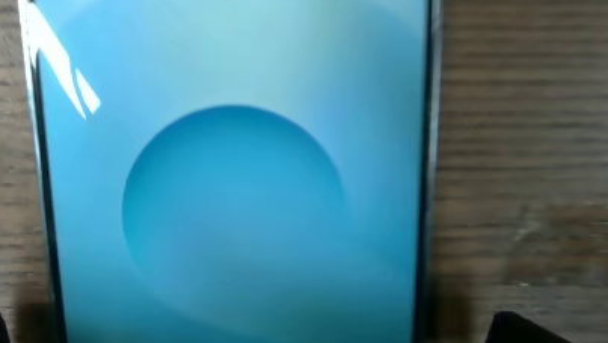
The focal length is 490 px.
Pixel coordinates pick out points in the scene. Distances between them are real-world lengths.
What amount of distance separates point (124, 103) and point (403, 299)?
66 millimetres

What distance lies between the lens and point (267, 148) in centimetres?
8.9

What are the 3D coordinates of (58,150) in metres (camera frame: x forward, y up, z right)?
(0.086, 0.004, -0.046)

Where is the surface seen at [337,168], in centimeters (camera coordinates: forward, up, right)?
(9.2, 0.1, 0.6)

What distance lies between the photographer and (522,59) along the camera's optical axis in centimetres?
9.7

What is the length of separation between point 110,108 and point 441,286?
7.4 centimetres

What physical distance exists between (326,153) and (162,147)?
3.0 cm

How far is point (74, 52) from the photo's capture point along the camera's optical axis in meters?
0.083

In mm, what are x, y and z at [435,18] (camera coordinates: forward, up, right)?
(93, 28, 24)

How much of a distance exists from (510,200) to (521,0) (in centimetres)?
3.8

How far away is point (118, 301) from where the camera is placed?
0.303ft

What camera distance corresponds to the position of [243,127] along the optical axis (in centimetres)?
8.8

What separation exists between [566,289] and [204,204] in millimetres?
76

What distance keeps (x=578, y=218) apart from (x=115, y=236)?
9.2 centimetres

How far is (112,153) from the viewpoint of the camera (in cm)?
8.7

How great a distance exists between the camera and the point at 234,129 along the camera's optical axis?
0.289ft

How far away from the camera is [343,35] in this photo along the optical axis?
8.8cm

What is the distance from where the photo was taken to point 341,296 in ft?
0.319
